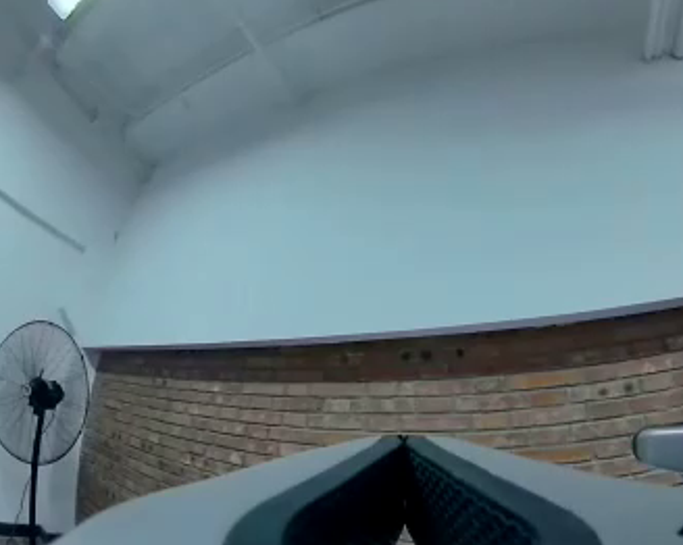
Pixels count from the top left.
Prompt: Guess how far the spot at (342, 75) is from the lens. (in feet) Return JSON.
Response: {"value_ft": 6.8}

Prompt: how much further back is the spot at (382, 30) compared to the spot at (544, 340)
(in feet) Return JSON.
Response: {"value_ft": 2.7}

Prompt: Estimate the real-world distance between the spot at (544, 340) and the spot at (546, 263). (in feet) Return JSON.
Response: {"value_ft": 0.9}

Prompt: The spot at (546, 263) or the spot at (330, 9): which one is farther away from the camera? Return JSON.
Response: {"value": "spot at (330, 9)"}

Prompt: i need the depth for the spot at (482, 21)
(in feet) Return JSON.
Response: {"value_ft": 5.0}

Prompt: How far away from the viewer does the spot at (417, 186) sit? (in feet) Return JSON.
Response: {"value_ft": 4.4}

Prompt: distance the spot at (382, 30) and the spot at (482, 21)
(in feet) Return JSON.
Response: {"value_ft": 2.1}

